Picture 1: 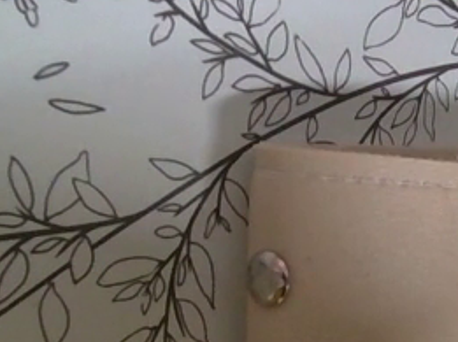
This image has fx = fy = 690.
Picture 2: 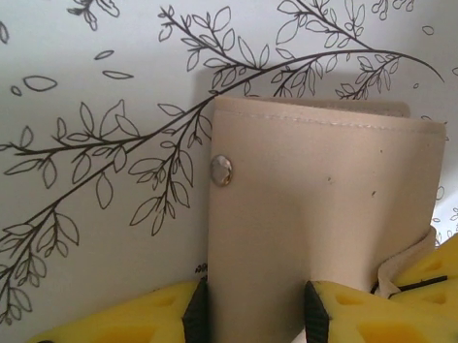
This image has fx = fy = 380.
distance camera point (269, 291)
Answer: About 8.8 cm.
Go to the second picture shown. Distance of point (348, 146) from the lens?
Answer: I'd say 8.7 cm.
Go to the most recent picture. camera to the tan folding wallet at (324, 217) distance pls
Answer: Roughly 8.9 cm from the viewpoint.
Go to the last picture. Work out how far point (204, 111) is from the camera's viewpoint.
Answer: Roughly 8.8 cm.
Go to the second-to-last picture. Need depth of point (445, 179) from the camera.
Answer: About 8.1 cm from the camera.
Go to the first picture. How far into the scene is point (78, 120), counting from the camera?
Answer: Around 8.0 cm.
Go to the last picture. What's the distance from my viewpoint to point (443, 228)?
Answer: 15.5 cm from the camera.
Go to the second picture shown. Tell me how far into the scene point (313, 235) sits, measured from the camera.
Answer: That's 8.9 cm.
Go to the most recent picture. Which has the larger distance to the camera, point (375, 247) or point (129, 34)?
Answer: The more distant is point (375, 247).
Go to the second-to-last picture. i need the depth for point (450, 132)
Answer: The depth is 10.5 cm.
